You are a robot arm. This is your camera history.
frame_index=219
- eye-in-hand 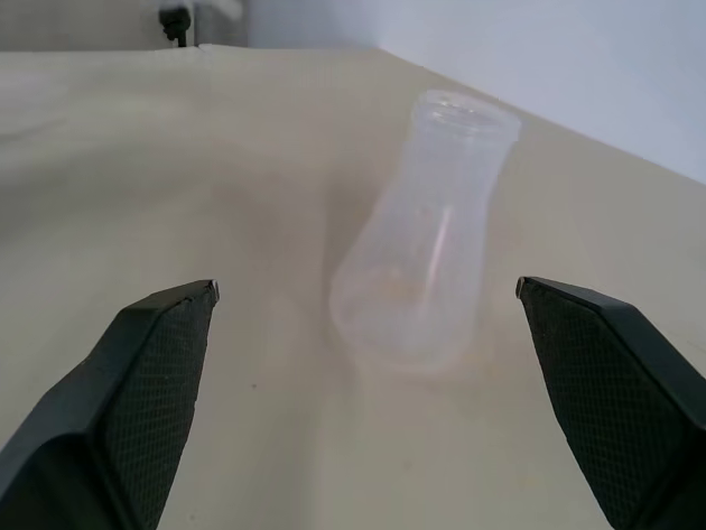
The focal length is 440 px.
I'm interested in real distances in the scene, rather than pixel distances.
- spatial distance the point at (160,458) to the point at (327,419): 13.3 centimeters
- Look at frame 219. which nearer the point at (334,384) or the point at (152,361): The point at (152,361)
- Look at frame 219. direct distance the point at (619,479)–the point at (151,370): 7.3 centimeters
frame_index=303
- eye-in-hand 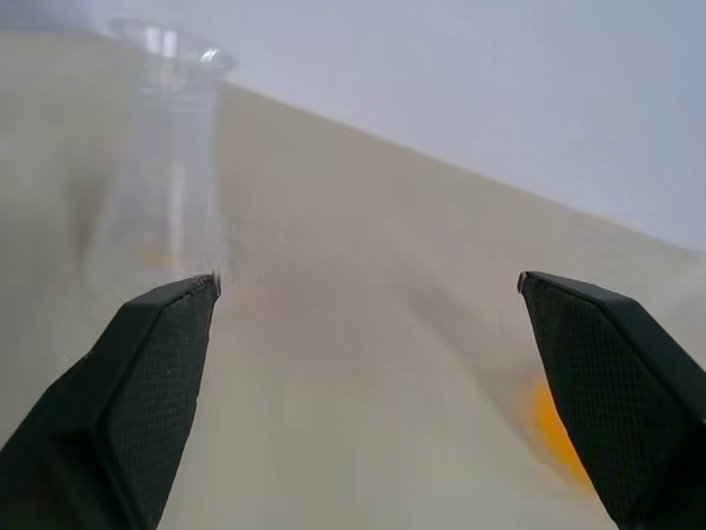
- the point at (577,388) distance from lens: 7.9 centimeters
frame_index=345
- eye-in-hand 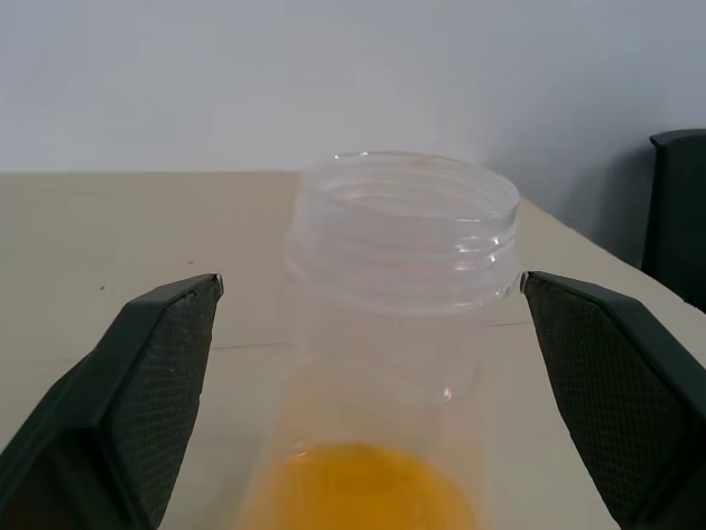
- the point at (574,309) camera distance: 8.0 centimeters
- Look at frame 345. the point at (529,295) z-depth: 10.0 centimeters
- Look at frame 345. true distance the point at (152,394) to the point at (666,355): 7.5 centimeters
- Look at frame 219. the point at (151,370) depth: 6.7 centimeters
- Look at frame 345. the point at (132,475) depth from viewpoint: 6.1 centimeters
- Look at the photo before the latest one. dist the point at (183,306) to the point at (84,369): 2.2 centimeters
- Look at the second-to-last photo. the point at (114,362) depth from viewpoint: 6.2 centimeters
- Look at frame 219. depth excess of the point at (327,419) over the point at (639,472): 13.3 centimeters
